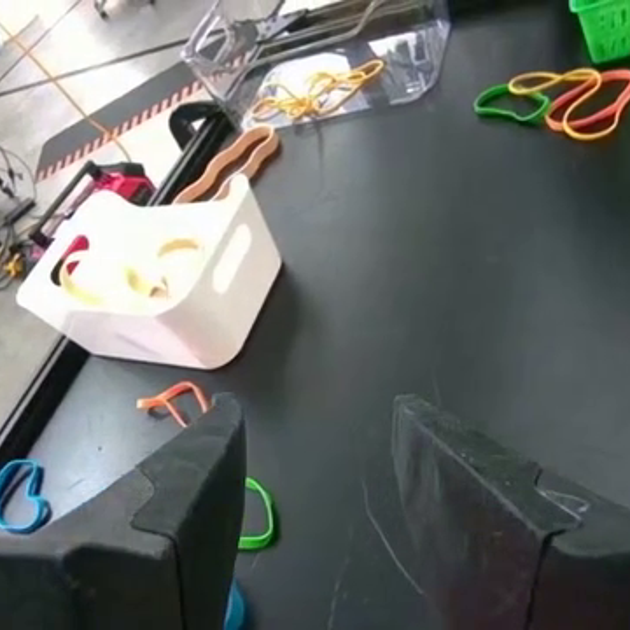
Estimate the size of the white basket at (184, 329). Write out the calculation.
Physical size ≈ 22.4 cm
Opposite edges: (17, 296), (280, 265)
Size in the image = √((280 - 17)² + (296 - 265)²) = 265 px
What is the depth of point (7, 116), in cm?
419.0
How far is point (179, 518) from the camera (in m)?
0.062
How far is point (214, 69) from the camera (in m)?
0.624
